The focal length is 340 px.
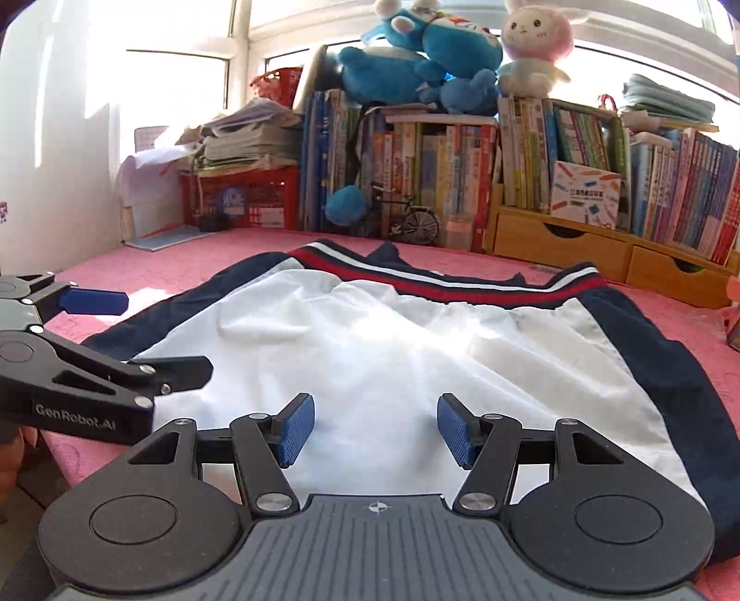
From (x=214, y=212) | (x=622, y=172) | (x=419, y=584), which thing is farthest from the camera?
(x=214, y=212)

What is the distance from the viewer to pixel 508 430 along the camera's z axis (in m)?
0.088

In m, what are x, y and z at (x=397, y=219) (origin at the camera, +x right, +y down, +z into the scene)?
(0.033, -0.172, 0.586)

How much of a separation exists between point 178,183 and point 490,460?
82.4 centimetres

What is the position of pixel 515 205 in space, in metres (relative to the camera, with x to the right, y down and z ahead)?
(0.235, -0.192, 0.535)

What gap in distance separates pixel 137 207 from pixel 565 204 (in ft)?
2.898

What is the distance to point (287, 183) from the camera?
590 mm

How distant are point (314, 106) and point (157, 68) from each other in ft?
2.065

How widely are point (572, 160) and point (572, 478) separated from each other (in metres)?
0.601

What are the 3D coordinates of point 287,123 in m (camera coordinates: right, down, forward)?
(-0.170, -0.369, 0.564)

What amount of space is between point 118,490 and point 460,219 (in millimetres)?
577

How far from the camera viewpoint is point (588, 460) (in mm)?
72

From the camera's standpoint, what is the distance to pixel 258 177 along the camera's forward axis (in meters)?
0.595

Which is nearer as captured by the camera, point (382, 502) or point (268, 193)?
point (382, 502)

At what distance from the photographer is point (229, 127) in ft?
1.867

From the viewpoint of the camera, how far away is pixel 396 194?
1.888 feet

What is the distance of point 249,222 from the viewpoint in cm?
63.5

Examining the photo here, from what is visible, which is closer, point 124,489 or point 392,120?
point 124,489

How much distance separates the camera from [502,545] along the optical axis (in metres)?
0.042

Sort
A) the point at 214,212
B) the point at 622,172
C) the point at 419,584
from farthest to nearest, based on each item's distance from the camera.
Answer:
the point at 214,212 → the point at 622,172 → the point at 419,584

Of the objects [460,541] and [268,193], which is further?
[268,193]

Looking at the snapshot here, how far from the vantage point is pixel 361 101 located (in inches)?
21.45
